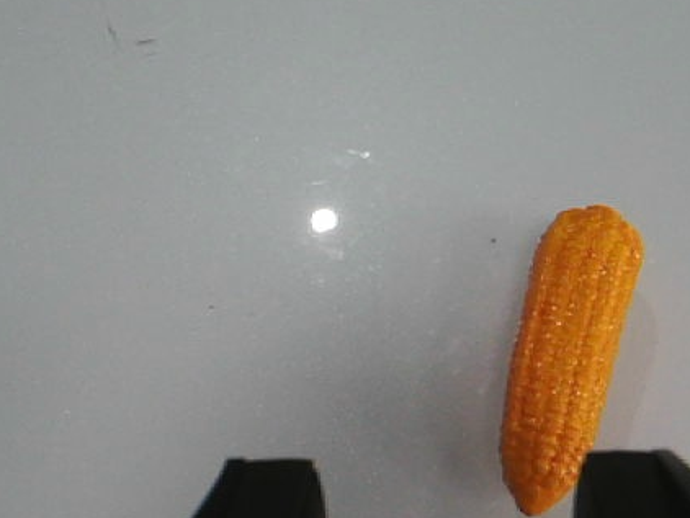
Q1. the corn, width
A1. roughly 0.042 metres

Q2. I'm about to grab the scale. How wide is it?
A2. This photo doesn't show any scale.

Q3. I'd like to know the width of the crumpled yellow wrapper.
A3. I can't find the crumpled yellow wrapper in this picture.

